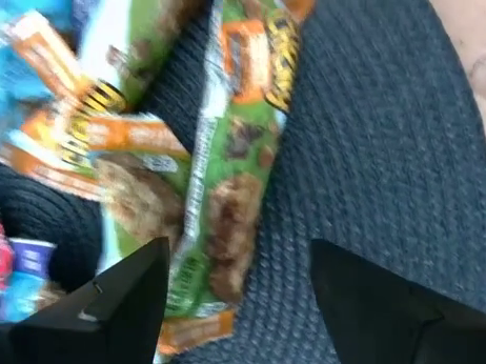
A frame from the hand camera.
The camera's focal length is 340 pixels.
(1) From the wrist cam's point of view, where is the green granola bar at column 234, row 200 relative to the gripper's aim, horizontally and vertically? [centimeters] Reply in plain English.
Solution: 0.2 cm left and 1.6 cm up in the tool frame.
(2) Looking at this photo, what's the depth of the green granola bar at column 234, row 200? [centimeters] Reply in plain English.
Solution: Depth: 10.8 cm.
